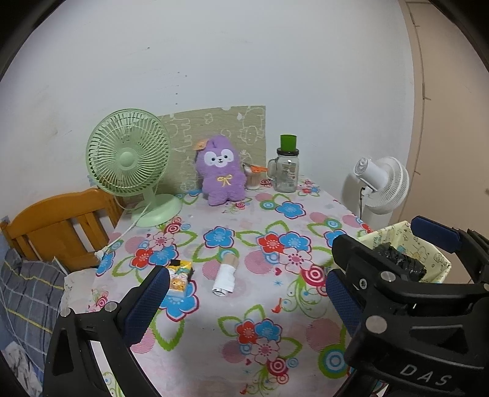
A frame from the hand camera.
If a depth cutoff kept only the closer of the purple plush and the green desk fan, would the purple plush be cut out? yes
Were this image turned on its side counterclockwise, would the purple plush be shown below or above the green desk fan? above
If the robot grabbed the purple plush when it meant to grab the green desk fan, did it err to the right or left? right
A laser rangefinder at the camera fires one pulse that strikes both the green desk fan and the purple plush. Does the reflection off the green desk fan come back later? no
